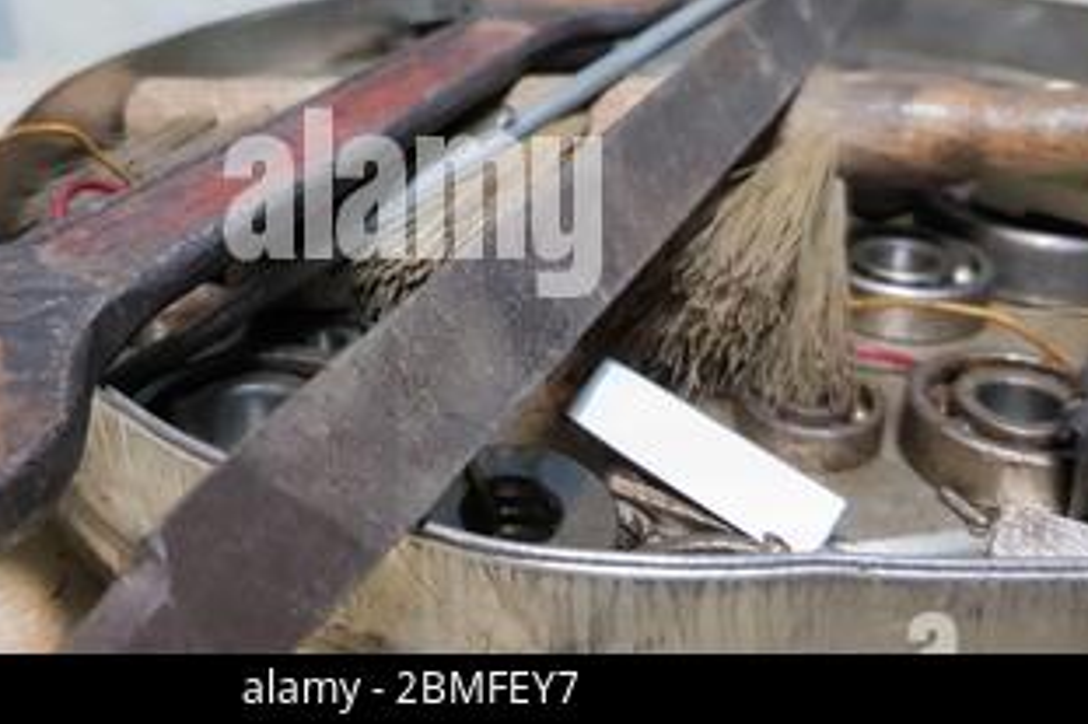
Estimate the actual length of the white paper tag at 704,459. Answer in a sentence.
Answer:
My estimate is 0.056 m.
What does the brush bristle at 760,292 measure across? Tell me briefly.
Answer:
About 0.041 m across.
